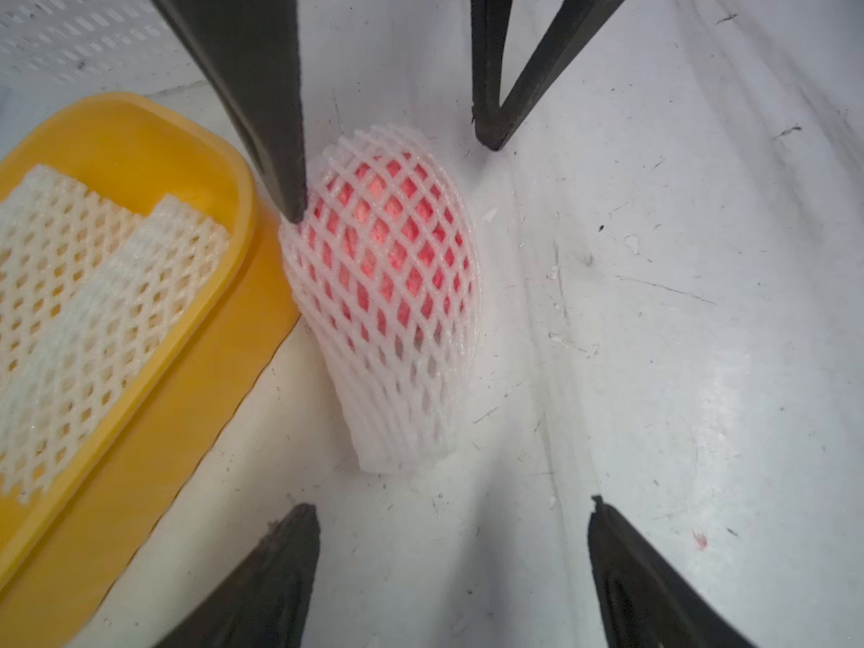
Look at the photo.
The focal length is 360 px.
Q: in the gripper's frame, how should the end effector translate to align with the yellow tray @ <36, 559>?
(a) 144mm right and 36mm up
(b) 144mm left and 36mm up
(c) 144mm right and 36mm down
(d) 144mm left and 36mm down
(d) 144mm left and 36mm down

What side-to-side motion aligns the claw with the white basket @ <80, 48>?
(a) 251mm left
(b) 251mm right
(a) 251mm left

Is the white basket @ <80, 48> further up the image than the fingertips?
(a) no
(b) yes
(b) yes

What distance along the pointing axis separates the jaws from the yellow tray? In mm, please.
14mm

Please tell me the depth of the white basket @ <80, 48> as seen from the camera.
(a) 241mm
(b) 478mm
(a) 241mm

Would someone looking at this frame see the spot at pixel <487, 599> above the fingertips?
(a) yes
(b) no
(b) no

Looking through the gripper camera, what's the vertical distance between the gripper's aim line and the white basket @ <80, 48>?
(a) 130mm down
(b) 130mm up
(b) 130mm up

